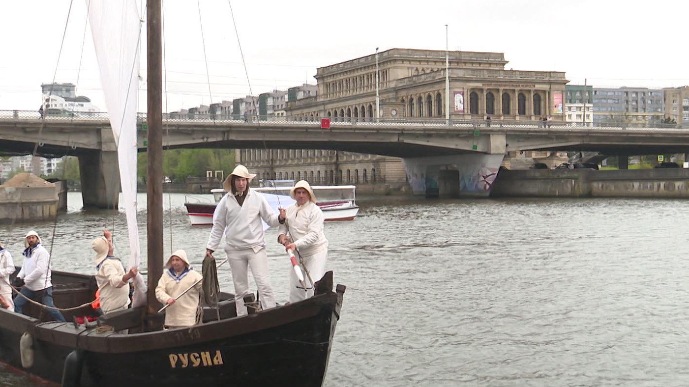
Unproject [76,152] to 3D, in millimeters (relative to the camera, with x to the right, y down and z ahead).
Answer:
(-22374, -3425, 78344)

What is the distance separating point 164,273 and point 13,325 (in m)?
2.97

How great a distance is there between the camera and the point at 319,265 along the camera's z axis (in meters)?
12.6

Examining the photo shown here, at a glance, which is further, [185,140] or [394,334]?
[185,140]

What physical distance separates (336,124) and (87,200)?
22598mm

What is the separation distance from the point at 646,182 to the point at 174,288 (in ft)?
232

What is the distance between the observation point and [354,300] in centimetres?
2187

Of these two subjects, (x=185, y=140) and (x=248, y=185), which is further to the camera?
(x=185, y=140)

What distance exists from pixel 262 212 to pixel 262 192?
48.7 m

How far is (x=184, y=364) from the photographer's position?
11486 millimetres

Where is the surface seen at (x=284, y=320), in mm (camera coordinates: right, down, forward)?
(-706, 1503, 10969)

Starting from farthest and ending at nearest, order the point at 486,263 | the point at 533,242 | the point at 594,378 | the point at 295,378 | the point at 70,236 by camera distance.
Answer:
the point at 70,236
the point at 533,242
the point at 486,263
the point at 594,378
the point at 295,378

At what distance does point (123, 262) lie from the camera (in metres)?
31.5

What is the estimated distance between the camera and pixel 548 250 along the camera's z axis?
108ft

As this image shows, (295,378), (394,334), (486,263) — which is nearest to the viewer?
(295,378)

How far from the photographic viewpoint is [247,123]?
72.7m

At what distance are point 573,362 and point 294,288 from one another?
16.8ft

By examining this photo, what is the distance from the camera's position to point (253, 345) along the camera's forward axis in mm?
11147

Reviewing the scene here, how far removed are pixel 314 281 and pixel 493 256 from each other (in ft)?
63.8

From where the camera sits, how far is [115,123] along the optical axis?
12.6 meters

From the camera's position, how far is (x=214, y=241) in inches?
486

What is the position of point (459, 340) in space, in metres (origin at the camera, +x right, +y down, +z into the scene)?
(2.07, 2.65, 16.71)

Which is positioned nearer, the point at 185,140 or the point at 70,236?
the point at 70,236
